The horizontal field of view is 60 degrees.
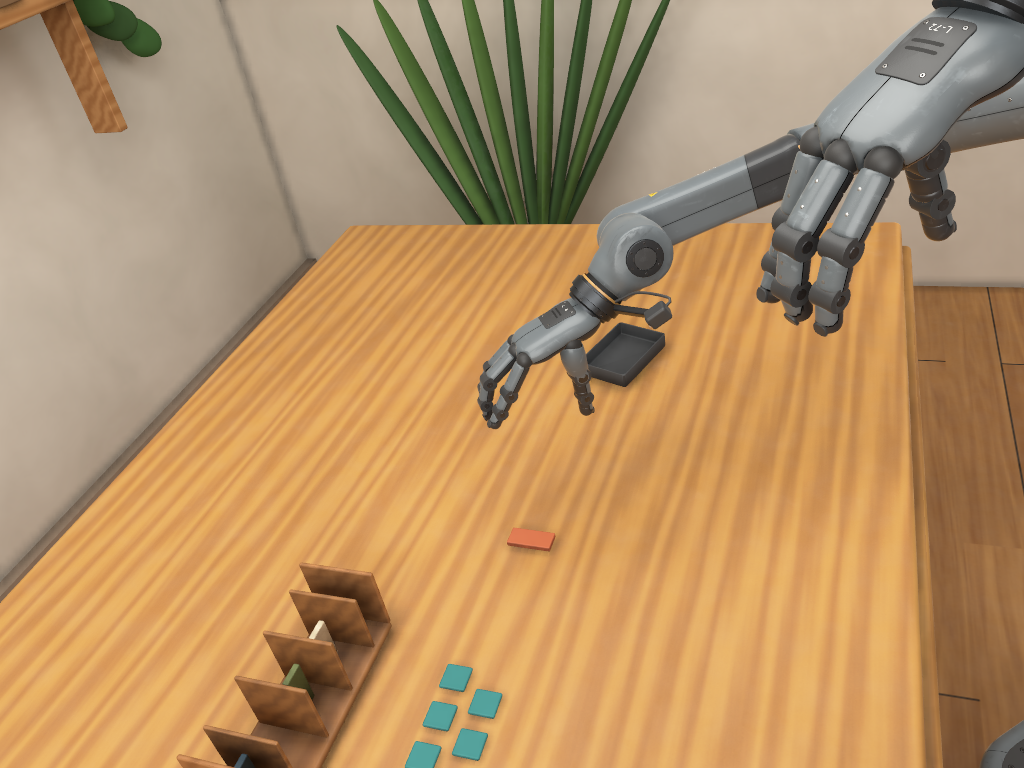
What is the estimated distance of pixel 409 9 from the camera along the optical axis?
2.765 metres

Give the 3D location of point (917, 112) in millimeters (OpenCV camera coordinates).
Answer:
(200, -134, 435)

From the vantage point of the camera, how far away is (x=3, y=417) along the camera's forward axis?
226.5 cm

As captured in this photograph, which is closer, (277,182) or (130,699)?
(130,699)

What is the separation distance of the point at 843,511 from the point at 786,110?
5.938 ft

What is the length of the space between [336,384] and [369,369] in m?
0.064

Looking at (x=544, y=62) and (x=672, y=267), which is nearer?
(x=672, y=267)

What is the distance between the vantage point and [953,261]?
8.937ft

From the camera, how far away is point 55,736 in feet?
3.429

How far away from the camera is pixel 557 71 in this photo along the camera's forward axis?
2.741 meters

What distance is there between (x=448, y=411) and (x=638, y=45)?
165.5cm

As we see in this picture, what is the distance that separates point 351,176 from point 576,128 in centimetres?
88.1

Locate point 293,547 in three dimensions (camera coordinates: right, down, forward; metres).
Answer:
(-0.306, 0.229, 1.236)

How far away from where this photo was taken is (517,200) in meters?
2.637

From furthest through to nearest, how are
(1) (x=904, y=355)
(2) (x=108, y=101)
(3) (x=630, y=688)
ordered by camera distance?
(2) (x=108, y=101) → (1) (x=904, y=355) → (3) (x=630, y=688)

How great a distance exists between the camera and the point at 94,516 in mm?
1364

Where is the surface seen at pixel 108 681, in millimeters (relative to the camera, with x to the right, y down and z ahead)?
(-503, 371, 1098)

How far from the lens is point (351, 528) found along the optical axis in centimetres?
124.7

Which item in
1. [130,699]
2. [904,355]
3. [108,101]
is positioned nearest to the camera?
[130,699]

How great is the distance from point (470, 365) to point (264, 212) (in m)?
2.002

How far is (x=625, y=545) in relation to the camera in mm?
1137

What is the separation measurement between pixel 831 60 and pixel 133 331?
86.05 inches

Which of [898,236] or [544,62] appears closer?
[898,236]
